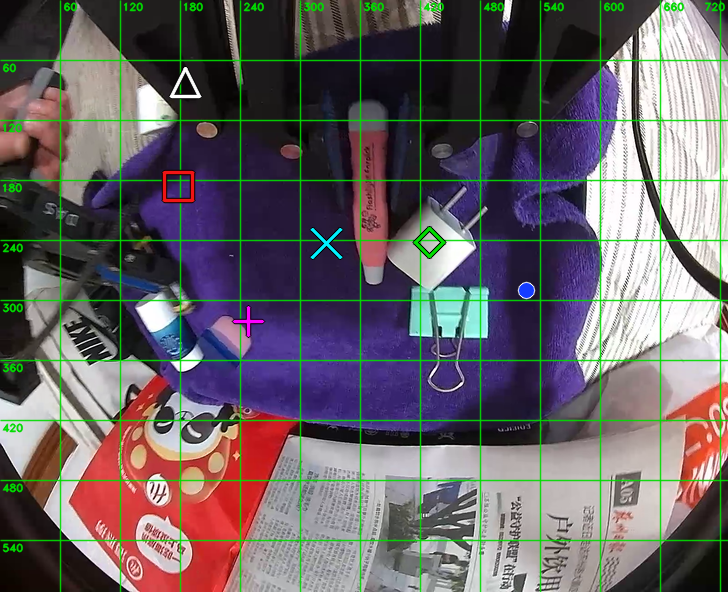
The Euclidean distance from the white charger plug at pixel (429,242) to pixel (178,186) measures 17 centimeters.
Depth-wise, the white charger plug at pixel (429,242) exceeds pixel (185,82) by 6 centimeters.
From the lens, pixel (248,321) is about 20 centimeters away.
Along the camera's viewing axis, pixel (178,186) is 15 centimeters out.
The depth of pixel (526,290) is 12 centimeters.
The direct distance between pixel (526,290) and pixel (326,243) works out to 11 centimeters.
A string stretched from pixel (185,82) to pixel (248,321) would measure 18 centimeters.
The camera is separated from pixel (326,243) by 15 centimeters.
